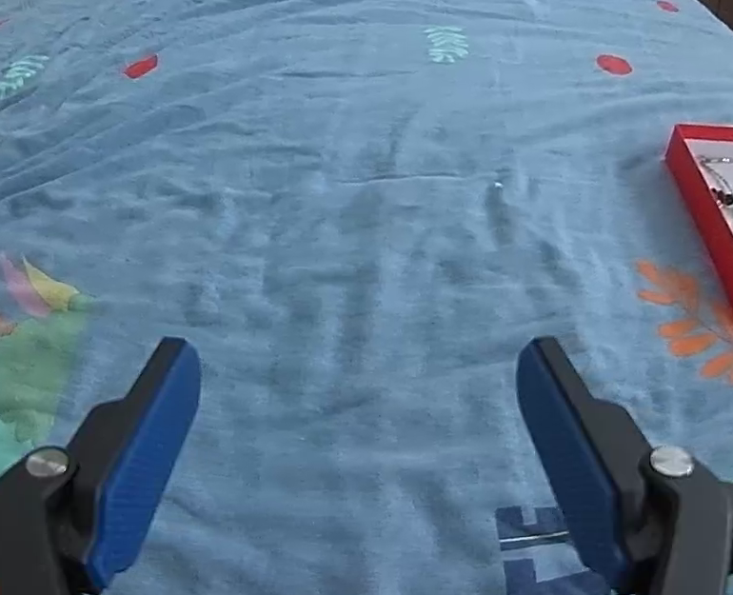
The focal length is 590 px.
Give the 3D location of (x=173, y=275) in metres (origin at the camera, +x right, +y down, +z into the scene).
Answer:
(-0.136, -0.013, 0.401)

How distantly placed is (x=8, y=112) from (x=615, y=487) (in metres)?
0.669

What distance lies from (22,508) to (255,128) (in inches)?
18.67

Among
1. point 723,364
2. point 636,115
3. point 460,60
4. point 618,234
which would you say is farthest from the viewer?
point 460,60

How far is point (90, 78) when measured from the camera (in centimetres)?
57.0

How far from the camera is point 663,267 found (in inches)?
15.70

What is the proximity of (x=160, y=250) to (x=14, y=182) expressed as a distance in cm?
18.6

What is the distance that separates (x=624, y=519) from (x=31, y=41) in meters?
0.860

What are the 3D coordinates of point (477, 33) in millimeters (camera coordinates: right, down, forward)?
(136, -314, 645)

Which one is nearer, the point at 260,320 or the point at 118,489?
the point at 118,489

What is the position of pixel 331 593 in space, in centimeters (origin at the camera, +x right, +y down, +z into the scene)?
(-1.7, 15.2, 27.1)

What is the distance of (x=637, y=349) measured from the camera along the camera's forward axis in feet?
1.164

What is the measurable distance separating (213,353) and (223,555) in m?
0.132

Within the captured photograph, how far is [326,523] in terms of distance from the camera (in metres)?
0.294

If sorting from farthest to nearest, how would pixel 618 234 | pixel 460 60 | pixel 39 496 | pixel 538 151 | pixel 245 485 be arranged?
pixel 460 60 > pixel 538 151 > pixel 618 234 > pixel 245 485 > pixel 39 496

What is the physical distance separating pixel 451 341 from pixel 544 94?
32.4 cm

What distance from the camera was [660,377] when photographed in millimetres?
342

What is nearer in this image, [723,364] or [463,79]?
[723,364]

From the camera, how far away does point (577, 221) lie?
0.429 m

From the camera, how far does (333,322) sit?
0.379m

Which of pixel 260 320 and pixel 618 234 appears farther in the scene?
pixel 618 234

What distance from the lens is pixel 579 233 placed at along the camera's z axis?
42.1cm

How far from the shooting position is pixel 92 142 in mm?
490
